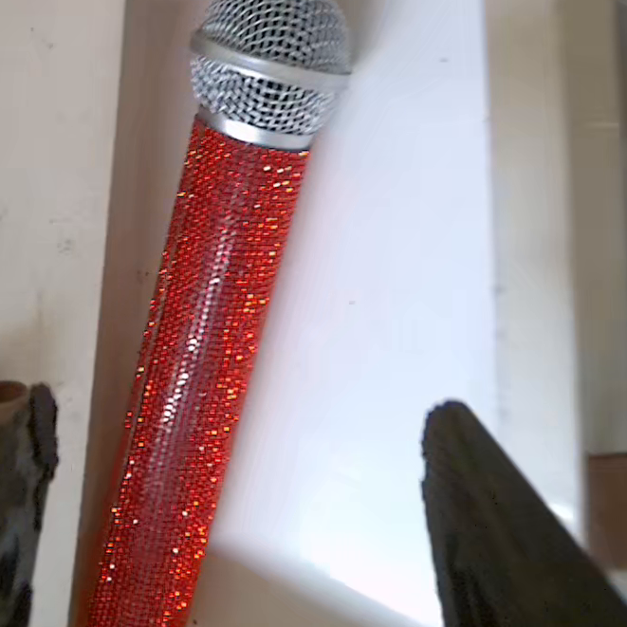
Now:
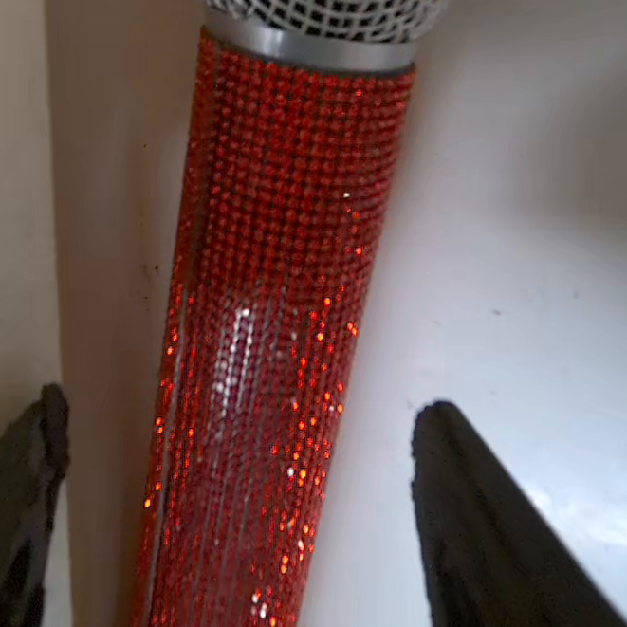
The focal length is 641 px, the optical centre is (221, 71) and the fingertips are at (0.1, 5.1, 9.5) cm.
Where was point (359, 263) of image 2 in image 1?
[271, 261]
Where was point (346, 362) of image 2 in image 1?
[259, 324]
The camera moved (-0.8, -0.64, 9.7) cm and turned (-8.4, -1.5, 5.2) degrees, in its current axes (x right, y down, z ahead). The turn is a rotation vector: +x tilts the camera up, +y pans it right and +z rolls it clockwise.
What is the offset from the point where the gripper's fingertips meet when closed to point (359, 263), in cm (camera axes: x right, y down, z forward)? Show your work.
In image 1: (271, 261)
Lens distortion: small, but non-square pixels can throw off triangulation
Depth ~ 12.8 cm
Right of the camera ~ 2.8 cm
Down from the camera ~ 3.6 cm
From the fingertips = (right, down, depth) - fingertips = (2.8, 3.6, 12.8) - (0.1, 5.1, 9.5) = (2.7, -1.5, 3.3) cm
Between the fingers? no
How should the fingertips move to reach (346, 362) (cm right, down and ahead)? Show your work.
In image 1: (259, 324)
Lens distortion: small
With the camera's turn undone = (259, 324) rotated by (8.4, 1.5, -5.2) degrees = (291, 216)
Parallax in y = 216 - 362 = -146 px
Pixels from centre = 216 - 71 = 145 px
Depth = (focal length * move down - pixels from centre * move ahead) / parallax = (641 * (-0.64) - 145 * 9.7) / (-146) = (-410.24 - 1406.5) / (-146) = -1816.74 / (-146) = 12.4 cm
Right of the camera ~ 2.4 cm
Down from the camera ~ 5.3 cm
From the fingertips = (right, down, depth) - fingertips = (2.4, 5.3, 12.4) - (0.1, 5.1, 9.5) = (2.3, 0.2, 2.9) cm
Between the fingers? no
